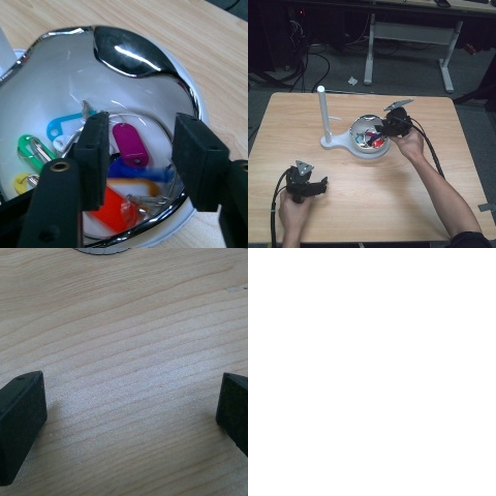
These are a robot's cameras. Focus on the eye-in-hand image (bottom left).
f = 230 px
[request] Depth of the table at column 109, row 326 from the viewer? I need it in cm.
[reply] 15.8
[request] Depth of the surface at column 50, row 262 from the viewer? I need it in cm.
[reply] 17.6
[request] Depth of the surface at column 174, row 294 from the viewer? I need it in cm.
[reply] 17.8
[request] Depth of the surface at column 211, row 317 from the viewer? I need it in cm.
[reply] 17.4
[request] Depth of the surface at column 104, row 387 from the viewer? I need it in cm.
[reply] 14.1
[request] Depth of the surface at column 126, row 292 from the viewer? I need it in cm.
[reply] 17.3
